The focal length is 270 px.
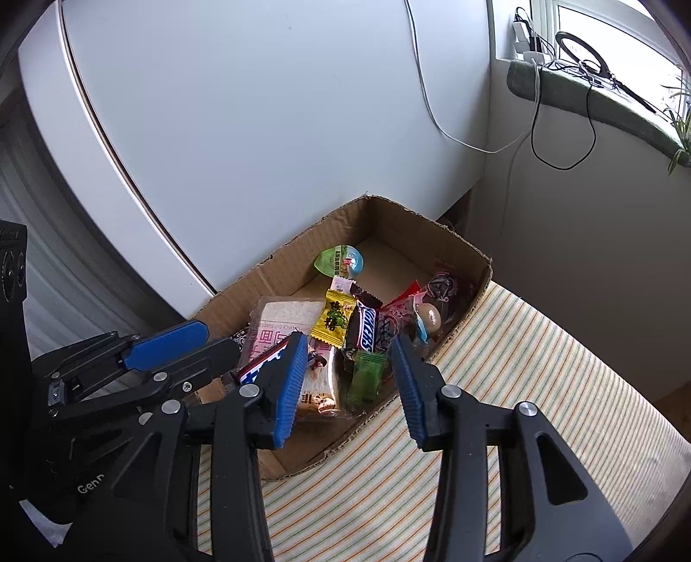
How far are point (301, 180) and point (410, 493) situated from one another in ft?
0.99

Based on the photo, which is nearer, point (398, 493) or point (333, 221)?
point (398, 493)

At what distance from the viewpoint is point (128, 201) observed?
0.14 metres

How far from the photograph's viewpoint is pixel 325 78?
199 mm

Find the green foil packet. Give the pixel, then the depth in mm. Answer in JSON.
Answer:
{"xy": [366, 376], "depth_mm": 196}

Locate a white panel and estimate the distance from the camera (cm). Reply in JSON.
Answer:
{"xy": [259, 113], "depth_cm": 18.3}

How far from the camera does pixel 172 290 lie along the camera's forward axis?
0.658ft

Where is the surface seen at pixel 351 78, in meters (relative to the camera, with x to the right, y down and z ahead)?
(0.007, -0.199, 0.216)

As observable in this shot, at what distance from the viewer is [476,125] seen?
1.375 feet

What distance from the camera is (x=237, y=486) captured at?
40 millimetres

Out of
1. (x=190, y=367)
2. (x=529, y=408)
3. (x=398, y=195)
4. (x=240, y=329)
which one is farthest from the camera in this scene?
(x=398, y=195)

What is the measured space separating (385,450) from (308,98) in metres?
0.31

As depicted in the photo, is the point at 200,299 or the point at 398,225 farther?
the point at 398,225

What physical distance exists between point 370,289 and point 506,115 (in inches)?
18.70

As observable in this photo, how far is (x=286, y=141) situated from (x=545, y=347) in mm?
315

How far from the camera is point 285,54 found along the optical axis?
0.16 m

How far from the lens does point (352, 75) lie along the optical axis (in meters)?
0.21

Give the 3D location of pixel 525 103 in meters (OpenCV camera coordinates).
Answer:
(0.350, -0.332, 0.344)

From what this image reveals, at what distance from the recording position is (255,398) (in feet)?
0.24
